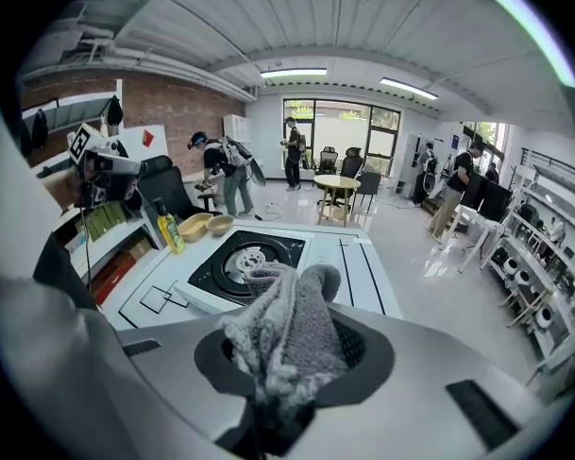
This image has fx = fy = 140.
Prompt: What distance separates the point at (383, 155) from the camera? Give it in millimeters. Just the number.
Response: 3829

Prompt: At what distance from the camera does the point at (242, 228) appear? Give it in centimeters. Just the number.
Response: 62.3

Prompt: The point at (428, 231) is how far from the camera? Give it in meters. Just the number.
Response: 2.035

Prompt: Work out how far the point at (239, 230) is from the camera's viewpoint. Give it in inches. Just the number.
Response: 17.9

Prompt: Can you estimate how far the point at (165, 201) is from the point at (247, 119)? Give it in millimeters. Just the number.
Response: 3609

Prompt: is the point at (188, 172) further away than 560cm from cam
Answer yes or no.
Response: no

